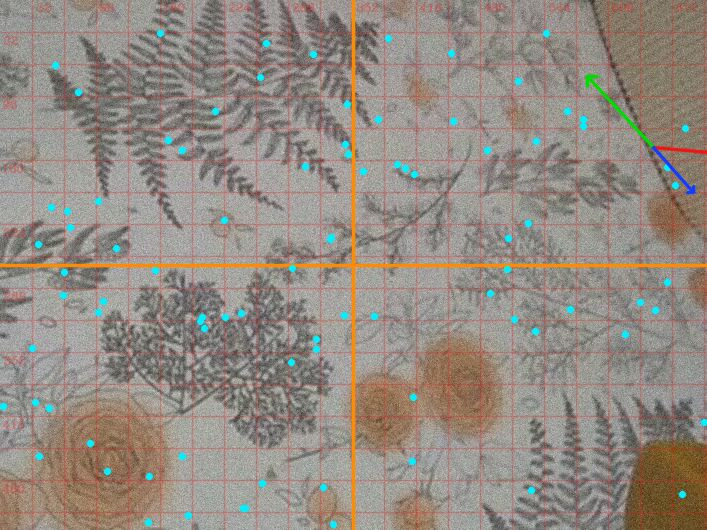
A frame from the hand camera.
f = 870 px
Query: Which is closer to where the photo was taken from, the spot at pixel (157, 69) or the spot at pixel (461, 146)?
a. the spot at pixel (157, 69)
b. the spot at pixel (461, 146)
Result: a
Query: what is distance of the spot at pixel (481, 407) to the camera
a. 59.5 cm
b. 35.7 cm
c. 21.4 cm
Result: b
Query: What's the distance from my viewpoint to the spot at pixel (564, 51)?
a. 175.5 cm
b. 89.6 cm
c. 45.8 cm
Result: c
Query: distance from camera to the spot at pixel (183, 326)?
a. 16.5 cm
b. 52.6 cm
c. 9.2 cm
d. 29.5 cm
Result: d
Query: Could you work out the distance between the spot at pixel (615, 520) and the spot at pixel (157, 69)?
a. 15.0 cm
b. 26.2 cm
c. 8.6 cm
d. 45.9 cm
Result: b
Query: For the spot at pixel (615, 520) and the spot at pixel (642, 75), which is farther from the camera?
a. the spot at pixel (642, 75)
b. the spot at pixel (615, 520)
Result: a
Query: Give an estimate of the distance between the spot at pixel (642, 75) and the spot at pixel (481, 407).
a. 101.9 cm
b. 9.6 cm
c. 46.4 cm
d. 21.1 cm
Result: d
